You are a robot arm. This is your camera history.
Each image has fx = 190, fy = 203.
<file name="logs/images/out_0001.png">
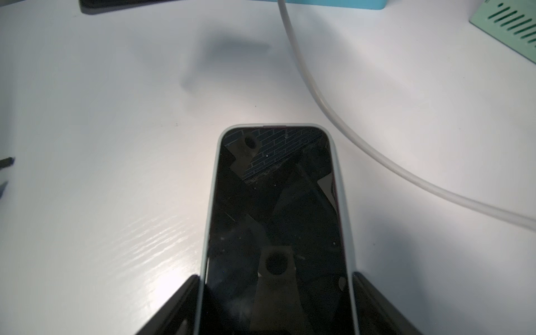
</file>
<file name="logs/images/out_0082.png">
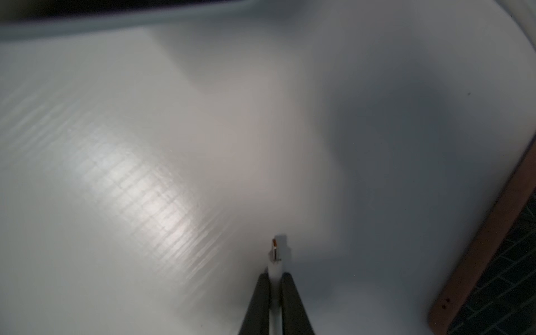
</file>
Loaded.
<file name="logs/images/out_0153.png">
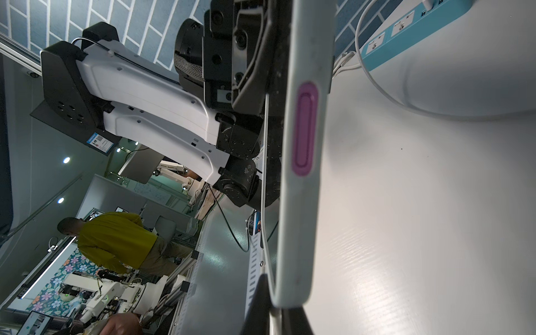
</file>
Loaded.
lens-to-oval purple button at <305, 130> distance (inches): 2
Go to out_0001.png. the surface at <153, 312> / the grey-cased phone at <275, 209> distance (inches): 3
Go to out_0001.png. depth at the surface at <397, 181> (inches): 5
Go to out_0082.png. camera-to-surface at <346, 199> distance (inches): 4
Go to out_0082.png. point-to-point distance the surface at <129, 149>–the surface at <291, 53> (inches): 3
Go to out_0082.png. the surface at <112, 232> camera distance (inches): 3
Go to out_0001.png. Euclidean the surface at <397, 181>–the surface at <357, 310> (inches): 3
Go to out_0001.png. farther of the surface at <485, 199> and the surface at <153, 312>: surface at <485, 199>
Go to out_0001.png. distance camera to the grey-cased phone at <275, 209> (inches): 4
